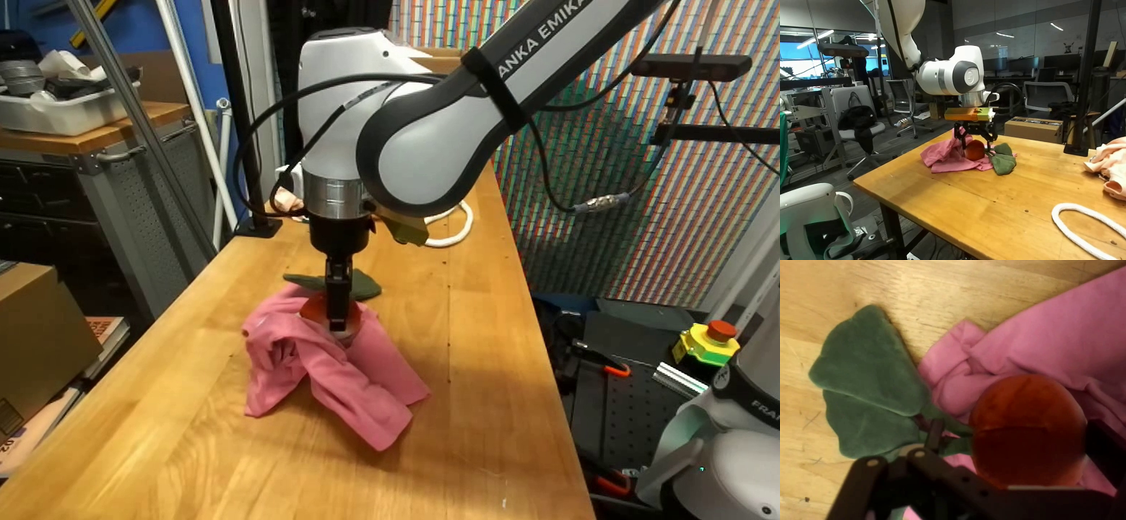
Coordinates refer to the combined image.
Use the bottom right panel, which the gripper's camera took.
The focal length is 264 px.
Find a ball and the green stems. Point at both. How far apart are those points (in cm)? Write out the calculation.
Ball: pixel (1030, 412), depth: about 15.2 cm
Green stems: pixel (954, 423), depth: about 17.4 cm
Gap across the image: about 4.5 cm
Depth gap = 17.4 - 15.2 = 2.2 cm
Distance = sqrt(gap across the image^2 + depth gap^2) = sqrt(4.5^2 + 2.2^2) = 5.0 cm
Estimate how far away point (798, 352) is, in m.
0.195
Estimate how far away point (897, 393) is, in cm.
18.8
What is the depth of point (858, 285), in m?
0.176
